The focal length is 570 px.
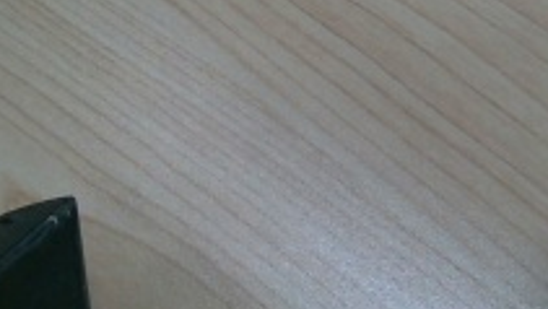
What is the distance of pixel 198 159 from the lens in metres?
0.12

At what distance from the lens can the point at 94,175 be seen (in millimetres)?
117

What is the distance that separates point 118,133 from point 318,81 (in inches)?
1.75

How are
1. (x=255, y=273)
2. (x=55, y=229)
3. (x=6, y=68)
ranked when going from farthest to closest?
(x=6, y=68), (x=255, y=273), (x=55, y=229)

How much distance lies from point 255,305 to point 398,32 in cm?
7.1

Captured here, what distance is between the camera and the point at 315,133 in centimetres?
11.9

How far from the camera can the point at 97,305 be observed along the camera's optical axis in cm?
10.4

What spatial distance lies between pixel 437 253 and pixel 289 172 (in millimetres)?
33

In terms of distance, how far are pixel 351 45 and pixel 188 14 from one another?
0.04m

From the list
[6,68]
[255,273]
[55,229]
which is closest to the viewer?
[55,229]

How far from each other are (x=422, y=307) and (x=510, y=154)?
1.51 inches

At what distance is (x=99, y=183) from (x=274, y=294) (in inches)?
1.67

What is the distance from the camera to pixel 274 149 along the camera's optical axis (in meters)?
0.12

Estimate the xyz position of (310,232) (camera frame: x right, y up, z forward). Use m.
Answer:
(0.007, -0.015, 0.108)

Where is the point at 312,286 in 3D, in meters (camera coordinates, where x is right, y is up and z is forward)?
(0.007, -0.024, 0.103)

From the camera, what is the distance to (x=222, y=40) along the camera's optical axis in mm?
134

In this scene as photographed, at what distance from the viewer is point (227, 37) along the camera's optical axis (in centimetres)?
13.4

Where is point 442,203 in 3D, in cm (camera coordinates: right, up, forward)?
(3.3, -1.0, 11.0)

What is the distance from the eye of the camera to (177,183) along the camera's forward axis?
0.12 meters

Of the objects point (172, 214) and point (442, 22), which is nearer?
point (172, 214)

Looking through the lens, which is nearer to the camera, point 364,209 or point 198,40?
point 364,209

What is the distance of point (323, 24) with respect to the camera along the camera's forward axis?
13.4 cm

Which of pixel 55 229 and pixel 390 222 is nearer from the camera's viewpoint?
pixel 55 229
